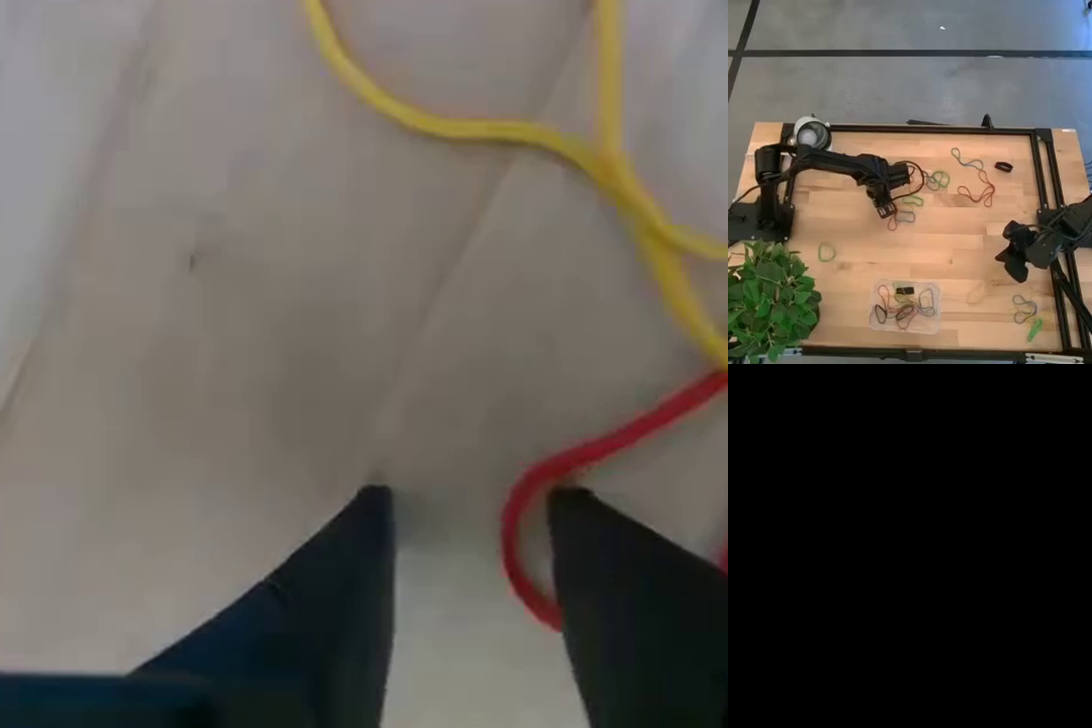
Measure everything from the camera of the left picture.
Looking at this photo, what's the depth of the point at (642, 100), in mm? Approx. 80 millimetres.
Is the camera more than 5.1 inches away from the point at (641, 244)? No.
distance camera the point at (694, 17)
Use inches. Approx. 3.0 inches.
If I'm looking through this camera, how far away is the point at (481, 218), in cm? Approx. 8.5 centimetres.
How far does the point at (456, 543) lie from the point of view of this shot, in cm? Approx. 9.5 centimetres.
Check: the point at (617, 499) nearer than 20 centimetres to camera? Yes.
